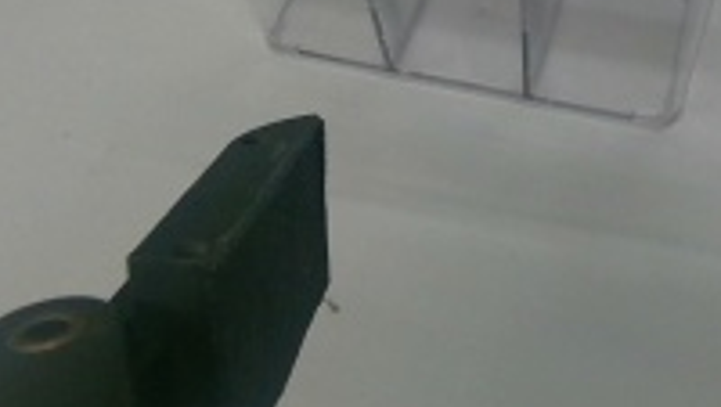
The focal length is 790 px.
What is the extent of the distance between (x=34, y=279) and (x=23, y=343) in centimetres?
16.5

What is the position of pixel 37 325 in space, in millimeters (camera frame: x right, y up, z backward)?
(-26, -10, -72)

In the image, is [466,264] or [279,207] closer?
[279,207]

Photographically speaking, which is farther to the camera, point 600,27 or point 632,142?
point 632,142

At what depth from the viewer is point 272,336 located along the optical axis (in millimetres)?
84

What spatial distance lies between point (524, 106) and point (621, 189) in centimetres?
3.7

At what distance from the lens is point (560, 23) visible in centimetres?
18.1

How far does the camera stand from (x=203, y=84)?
0.244 metres

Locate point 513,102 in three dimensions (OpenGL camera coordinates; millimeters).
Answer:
(44, 29, -220)

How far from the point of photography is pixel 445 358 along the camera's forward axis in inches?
7.53

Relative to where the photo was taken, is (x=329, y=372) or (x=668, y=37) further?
(x=329, y=372)

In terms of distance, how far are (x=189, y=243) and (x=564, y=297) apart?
13.6 centimetres

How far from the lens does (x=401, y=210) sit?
0.694ft

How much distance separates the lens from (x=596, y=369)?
0.182m

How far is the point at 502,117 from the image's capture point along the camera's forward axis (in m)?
0.218

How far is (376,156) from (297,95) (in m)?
0.033

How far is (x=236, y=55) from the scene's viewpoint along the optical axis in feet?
0.810

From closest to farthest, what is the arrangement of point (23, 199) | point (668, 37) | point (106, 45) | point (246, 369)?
point (246, 369), point (668, 37), point (23, 199), point (106, 45)

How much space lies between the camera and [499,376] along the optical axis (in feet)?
0.612

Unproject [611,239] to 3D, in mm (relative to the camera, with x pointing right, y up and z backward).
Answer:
(64, -9, -195)

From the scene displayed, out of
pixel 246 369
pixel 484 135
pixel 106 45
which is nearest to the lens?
pixel 246 369

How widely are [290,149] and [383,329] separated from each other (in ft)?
0.374
